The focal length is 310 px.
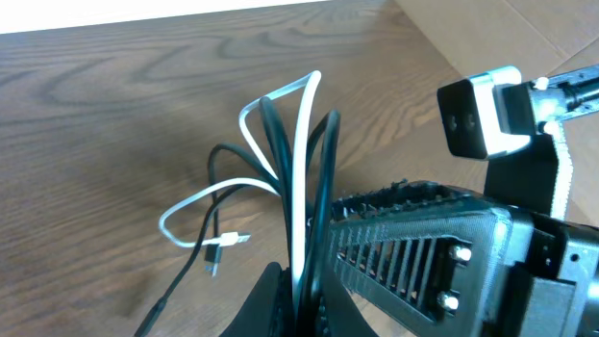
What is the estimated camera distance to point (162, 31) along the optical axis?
1.565 feet

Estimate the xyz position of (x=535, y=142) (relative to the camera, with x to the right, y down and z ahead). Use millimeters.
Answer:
(107, -12, 141)

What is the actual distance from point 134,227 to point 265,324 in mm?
324

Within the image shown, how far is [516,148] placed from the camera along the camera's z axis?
14.1 cm

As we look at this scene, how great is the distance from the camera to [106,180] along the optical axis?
34.6 centimetres

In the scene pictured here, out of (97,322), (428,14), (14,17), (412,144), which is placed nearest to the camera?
(97,322)

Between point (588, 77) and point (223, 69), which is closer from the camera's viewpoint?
point (588, 77)

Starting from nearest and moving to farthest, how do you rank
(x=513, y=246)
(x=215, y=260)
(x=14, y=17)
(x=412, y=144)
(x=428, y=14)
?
(x=513, y=246) < (x=215, y=260) < (x=14, y=17) < (x=412, y=144) < (x=428, y=14)

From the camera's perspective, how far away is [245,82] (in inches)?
19.34

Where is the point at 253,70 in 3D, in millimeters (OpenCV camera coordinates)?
(-75, -159, 509)

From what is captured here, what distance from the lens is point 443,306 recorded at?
0.13 metres

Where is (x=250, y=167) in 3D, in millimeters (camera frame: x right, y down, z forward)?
(-66, -2, 421)

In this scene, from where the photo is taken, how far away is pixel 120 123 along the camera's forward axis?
382 millimetres

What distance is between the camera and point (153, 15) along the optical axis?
47.8 centimetres

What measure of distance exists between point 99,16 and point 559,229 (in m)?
0.55

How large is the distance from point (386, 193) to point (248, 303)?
0.13 m

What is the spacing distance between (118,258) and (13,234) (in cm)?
9.3

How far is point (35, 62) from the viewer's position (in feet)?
1.24

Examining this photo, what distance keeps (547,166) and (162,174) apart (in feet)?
1.19

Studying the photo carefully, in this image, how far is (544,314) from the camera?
0.11 m

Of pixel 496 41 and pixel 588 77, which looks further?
pixel 496 41

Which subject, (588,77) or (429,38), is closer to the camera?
(588,77)

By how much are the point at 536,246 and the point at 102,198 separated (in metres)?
0.37
